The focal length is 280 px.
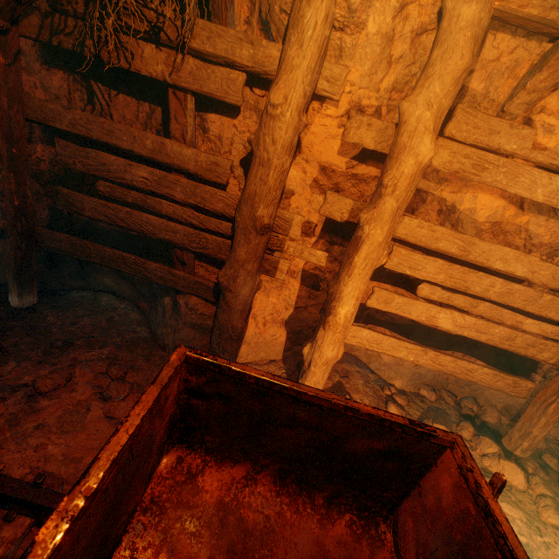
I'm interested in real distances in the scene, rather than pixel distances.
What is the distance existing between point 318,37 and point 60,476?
3.74 m

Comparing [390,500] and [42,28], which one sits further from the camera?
[42,28]

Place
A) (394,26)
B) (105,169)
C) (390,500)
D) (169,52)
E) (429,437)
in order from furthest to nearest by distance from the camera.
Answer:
(105,169) → (169,52) → (394,26) → (390,500) → (429,437)

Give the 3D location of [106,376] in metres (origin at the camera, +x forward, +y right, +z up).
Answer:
(2.87, -1.77, -0.99)

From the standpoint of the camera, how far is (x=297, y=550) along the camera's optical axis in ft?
4.57

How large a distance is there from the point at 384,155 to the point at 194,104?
1.93 meters

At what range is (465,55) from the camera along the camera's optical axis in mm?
2010

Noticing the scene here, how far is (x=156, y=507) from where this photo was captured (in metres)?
1.38

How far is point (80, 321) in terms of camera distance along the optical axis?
11.7 feet

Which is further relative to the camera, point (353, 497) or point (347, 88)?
point (347, 88)

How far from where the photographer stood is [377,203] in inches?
96.7

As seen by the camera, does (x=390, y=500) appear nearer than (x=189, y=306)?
Yes

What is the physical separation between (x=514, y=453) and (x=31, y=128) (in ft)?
22.3

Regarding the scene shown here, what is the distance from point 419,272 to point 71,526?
10.1 ft

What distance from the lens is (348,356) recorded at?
424 centimetres

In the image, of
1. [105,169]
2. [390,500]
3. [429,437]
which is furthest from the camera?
[105,169]

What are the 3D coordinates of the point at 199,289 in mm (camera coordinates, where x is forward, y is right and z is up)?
(3270, -935, -117)

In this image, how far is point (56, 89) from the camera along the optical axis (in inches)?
118

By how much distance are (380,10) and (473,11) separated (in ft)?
2.09

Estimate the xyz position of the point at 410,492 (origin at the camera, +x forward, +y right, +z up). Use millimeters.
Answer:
(1537, 718, -1170)

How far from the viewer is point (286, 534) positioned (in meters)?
1.44

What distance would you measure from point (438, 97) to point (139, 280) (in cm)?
394

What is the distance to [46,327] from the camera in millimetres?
3318
